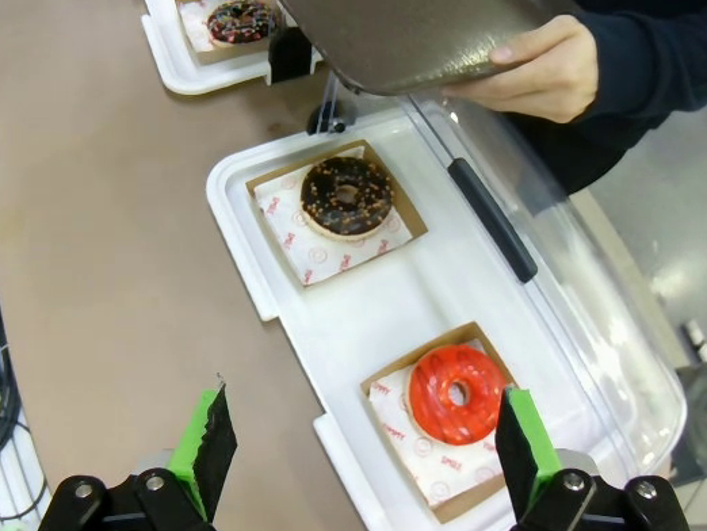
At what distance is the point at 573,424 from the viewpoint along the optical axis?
0.45 m

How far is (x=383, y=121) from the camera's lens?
21.91 inches

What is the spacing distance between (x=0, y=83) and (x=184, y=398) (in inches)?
20.48

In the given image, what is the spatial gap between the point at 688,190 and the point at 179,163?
7.403 feet

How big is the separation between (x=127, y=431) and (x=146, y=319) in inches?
4.27

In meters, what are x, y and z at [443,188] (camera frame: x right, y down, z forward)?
(0.102, -0.087, 0.545)

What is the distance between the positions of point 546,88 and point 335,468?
0.36 meters

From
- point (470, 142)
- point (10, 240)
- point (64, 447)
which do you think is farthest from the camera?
point (470, 142)

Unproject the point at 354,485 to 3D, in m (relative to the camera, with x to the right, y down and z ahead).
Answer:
(0.001, 0.187, 0.388)

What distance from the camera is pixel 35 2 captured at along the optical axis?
59.9cm

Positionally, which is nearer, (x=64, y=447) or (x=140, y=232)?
(x=64, y=447)

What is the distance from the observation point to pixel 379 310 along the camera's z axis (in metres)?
0.47

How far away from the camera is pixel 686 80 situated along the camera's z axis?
0.34 meters

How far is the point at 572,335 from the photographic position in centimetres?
48.9

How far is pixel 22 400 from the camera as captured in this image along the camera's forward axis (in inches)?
15.06

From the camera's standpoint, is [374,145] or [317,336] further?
[374,145]

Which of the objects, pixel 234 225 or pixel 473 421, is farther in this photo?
pixel 234 225

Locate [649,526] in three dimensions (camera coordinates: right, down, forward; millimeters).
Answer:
(58, 51, 74)

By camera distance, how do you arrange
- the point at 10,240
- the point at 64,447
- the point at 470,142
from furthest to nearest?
the point at 470,142, the point at 10,240, the point at 64,447

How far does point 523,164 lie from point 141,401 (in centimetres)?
49.6

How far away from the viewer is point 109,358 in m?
0.42

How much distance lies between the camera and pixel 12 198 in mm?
463

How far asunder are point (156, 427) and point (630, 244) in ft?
6.00
